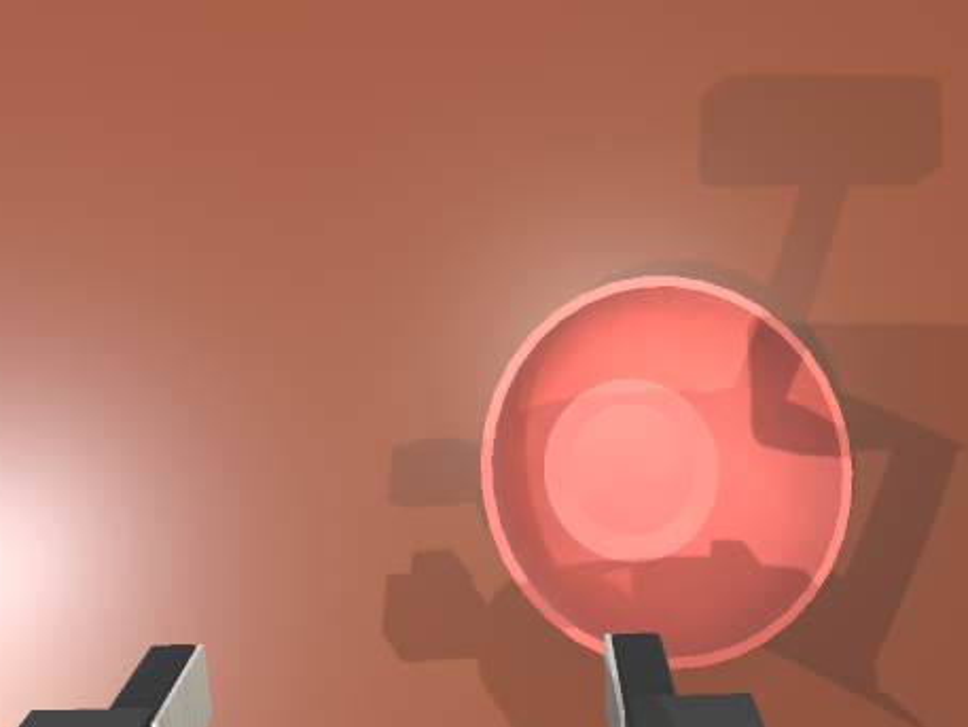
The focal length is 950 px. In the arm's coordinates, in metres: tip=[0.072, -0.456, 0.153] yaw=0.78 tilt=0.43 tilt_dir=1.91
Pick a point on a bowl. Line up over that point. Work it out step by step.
Bowl: pixel (666, 469)
Going straight down, the gripper lands at: (376, 596)
Gap right in the picture ≈ 0.094 m
Gap up in the picture ≈ 0.037 m
Picture right, in the arm's axes = (cos(yaw), sin(yaw)) = (cos(0.78), sin(0.78)) = (0.711, 0.703)
Picture up, in the arm's axes = (-sin(yaw), cos(yaw)) = (-0.703, 0.711)
Move = gap right × picture right + gap up × picture up = 0.094 × (0.711, 0.703) + 0.037 × (-0.703, 0.711) = (0.041, 0.092) m
Goal = tip + move = (0.072, -0.456) + (0.041, 0.092) = (0.113, -0.364) m
Distance to move = √(0.041² + 0.092²) = 0.101 m
Lined up before moving (within 0.02 m)? 0.101 ≥ 0.02, so no
